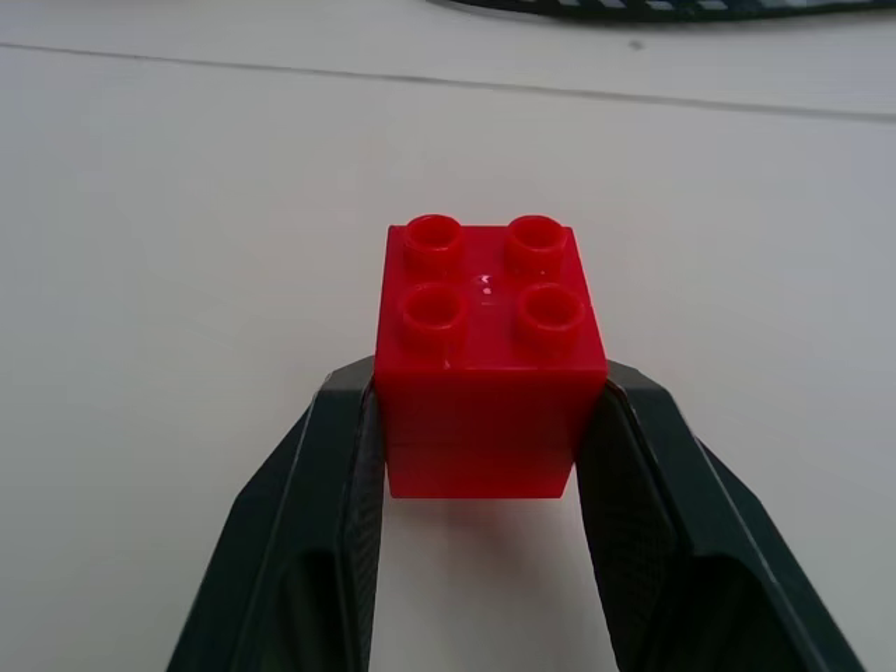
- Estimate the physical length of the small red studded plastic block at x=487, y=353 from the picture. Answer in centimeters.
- I'd guess 4.7 cm.
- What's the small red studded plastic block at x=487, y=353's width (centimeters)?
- About 3.1 cm, judging by the image.
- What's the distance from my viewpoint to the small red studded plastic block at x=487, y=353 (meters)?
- 0.076 m.
